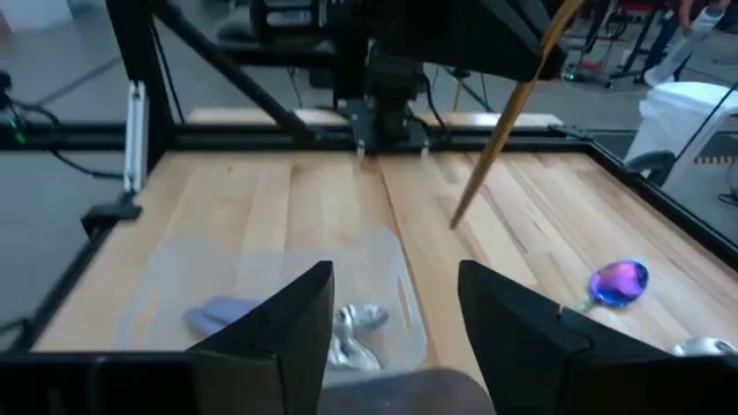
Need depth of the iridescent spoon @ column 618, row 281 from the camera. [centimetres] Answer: approximately 37.4 cm
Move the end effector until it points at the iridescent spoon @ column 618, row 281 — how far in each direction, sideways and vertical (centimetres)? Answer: 24.4 cm to the right, 14.4 cm down
